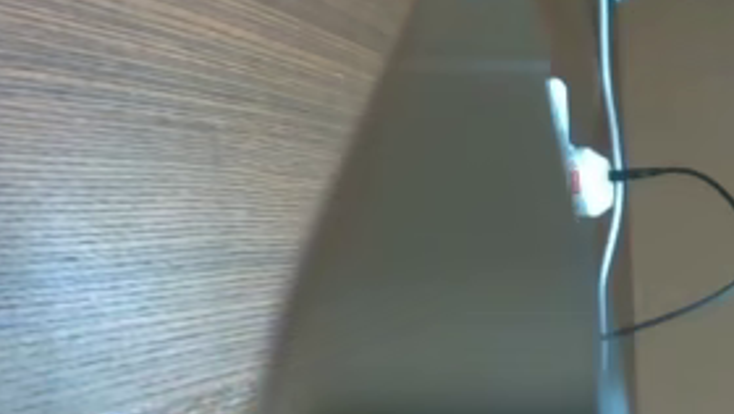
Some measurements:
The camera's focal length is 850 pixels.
<question>Please tell me the depth of the point at (711, 161) as seen from the camera. Roughly is fine.</question>
<answer>The depth of the point at (711, 161) is 938 millimeters.</answer>
<question>Where along the depth axis is the point at (342, 19), counting from the camera? Roughly is fine.</question>
<answer>The point at (342, 19) lies at roughly 394 millimeters from the camera.</answer>
<question>Kindly provide the distance between the point at (121, 378) and the point at (200, 37). Roughly is fine.</question>
<answer>A straight line from the point at (121, 378) to the point at (200, 37) would be 119 millimeters long.</answer>
<question>From the camera, how far is the point at (200, 37)? Roughly is fine.</question>
<answer>The z-distance from the camera to the point at (200, 37) is 304 millimeters.</answer>
<question>For this image, is the point at (61, 56) less than 100 millimeters away from the camera?</question>
<answer>nope</answer>
